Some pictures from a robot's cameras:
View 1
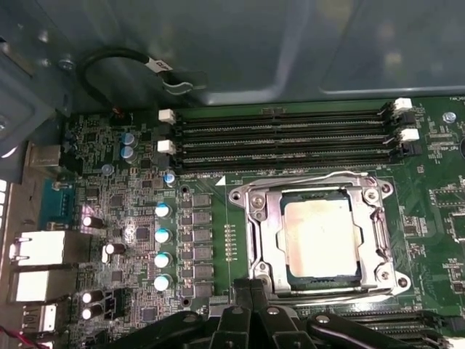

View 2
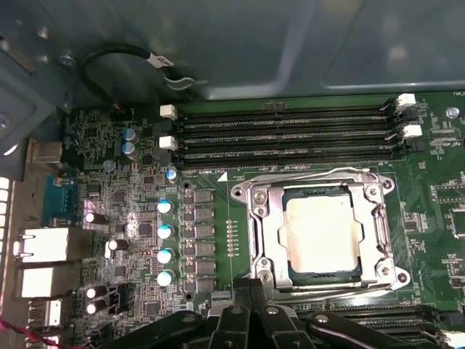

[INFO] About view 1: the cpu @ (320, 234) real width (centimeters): 4.0
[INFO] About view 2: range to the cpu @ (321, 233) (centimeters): 16.7
